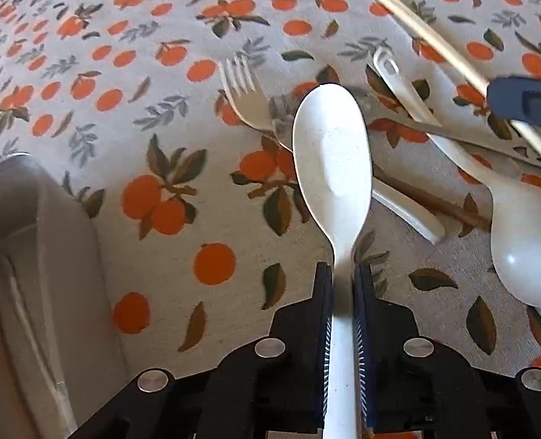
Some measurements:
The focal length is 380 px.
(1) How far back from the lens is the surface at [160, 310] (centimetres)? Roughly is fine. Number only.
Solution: 17
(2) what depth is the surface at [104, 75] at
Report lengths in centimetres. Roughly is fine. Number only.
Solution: 26
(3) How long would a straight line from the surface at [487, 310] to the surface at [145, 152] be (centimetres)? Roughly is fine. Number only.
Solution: 20
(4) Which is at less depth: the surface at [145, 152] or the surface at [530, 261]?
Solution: surface at [530, 261]
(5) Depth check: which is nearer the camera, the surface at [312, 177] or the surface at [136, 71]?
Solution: surface at [312, 177]
